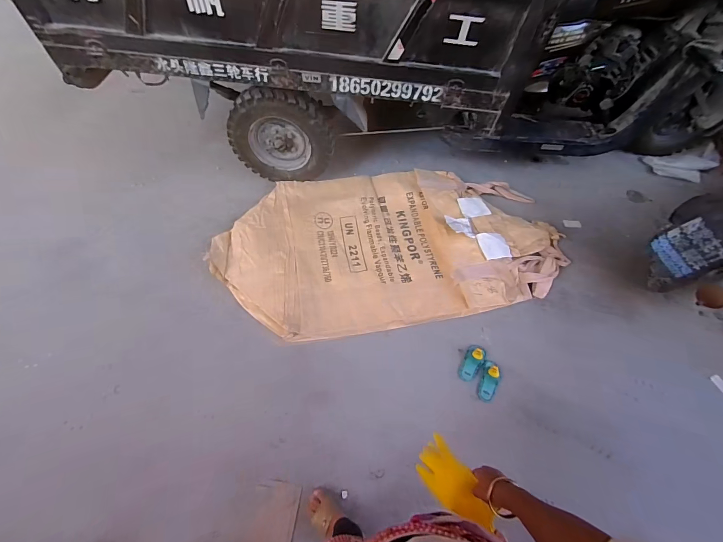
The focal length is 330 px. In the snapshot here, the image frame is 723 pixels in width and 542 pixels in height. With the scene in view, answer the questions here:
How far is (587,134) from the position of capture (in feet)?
6.331

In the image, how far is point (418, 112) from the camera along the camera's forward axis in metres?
2.019

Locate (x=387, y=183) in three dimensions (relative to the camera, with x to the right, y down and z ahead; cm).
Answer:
(16.0, -53.8, 201.8)

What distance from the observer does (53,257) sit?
6.322 feet

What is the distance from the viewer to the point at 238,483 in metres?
1.185

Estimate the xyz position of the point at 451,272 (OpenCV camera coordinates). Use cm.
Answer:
(45.4, 0.9, 164.8)

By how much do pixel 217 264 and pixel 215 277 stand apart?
0.075m

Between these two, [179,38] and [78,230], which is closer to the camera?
[179,38]

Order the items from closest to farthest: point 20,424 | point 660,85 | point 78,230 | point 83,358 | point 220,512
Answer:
point 220,512 → point 20,424 → point 83,358 → point 660,85 → point 78,230

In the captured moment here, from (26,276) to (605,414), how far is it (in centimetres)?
306.7

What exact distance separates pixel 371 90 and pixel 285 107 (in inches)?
18.07

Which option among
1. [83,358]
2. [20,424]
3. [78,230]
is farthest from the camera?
[78,230]

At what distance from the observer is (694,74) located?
1.612m

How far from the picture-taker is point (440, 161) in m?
2.062

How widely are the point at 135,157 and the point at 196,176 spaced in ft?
1.672

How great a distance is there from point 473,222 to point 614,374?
3.186ft

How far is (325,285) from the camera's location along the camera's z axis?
161.3cm

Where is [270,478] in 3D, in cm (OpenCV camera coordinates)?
(-33.2, 75.4, 119.2)

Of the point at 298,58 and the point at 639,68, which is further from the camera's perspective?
the point at 639,68

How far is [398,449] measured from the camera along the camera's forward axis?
1.238 meters

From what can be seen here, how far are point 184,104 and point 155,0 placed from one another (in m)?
1.131

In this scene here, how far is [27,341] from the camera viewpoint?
1650 millimetres
